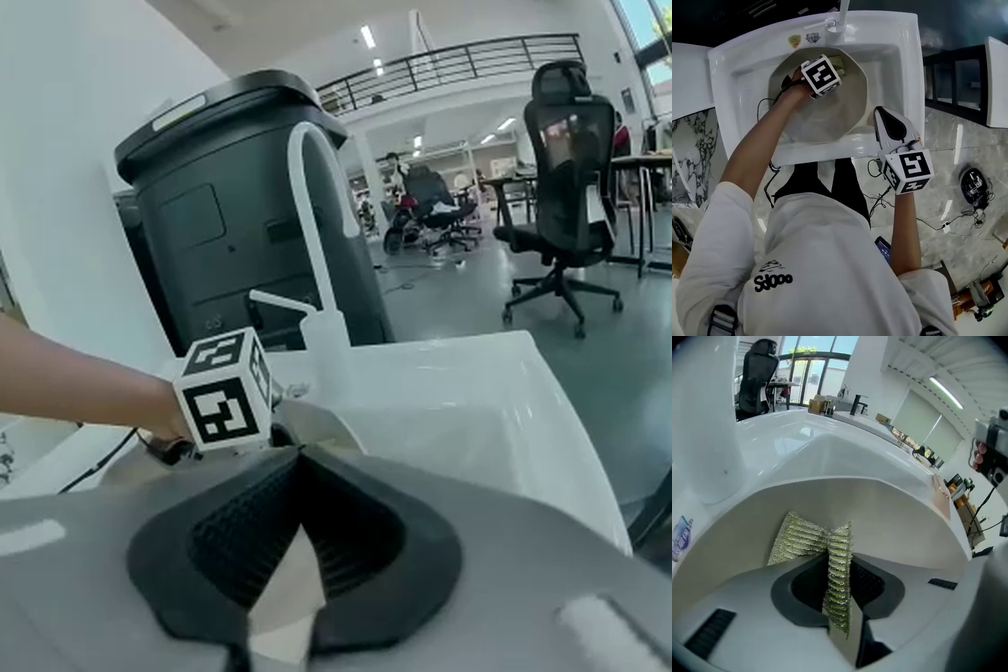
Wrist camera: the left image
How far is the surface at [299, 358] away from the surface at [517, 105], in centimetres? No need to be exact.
My estimate is 645 cm.
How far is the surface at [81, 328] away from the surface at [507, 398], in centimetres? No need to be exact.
My estimate is 70 cm.
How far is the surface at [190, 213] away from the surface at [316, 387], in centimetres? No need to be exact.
My estimate is 47 cm.
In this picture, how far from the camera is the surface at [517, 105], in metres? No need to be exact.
Roughly 3.64 m from the viewpoint.
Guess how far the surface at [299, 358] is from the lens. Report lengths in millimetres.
Its depth is about 460 mm.
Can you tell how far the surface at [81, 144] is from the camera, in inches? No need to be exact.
The surface at [81, 144] sits about 14 in away.
